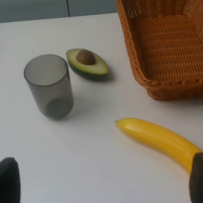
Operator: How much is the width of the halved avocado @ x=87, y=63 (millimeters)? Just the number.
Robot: 51
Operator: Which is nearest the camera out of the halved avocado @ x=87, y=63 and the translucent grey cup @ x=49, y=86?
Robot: translucent grey cup
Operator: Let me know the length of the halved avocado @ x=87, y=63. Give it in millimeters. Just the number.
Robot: 89
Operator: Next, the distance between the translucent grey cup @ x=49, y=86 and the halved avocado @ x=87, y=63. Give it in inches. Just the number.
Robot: 5.2
